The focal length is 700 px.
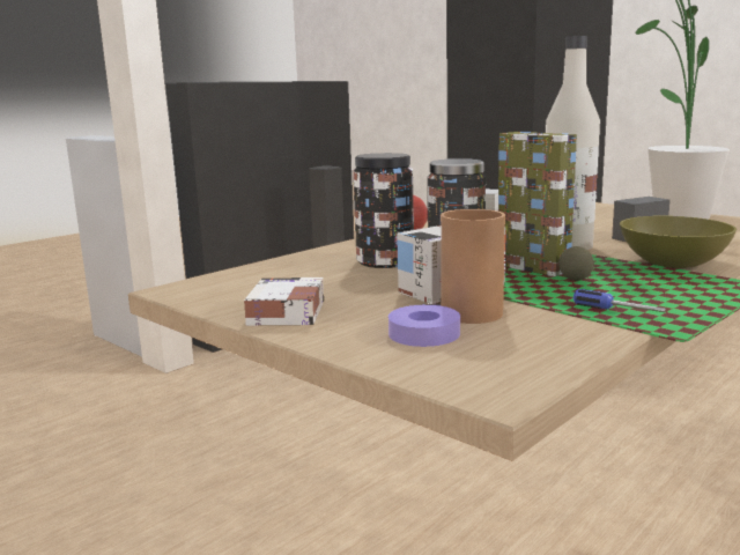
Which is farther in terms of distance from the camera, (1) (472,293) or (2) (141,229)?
(2) (141,229)

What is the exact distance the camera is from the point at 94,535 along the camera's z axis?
5.220 feet

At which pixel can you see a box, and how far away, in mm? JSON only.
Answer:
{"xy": [537, 198], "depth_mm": 873}

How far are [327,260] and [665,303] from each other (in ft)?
1.523

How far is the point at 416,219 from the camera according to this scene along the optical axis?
1136mm

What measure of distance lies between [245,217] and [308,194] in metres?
0.317

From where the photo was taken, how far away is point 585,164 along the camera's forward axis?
3.201 ft

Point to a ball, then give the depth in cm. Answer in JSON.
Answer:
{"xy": [576, 263], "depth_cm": 83.5}

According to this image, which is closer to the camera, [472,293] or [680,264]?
[472,293]

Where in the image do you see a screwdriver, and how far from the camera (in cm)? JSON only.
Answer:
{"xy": [605, 301], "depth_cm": 73.6}

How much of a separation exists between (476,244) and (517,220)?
0.223m

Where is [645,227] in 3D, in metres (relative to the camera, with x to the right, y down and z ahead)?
(0.396, -0.072, 0.983)

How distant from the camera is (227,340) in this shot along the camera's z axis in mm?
742

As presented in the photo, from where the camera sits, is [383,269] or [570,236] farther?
[383,269]

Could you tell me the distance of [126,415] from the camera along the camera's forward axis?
217.2cm

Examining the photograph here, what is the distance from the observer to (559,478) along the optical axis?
1728mm

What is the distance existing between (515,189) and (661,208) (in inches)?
12.51

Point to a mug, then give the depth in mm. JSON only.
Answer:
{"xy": [473, 264], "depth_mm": 705}

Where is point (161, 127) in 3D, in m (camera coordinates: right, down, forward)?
(-0.680, -0.489, 2.315)

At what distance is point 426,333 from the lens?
660 mm

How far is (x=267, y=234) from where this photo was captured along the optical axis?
9.019 feet
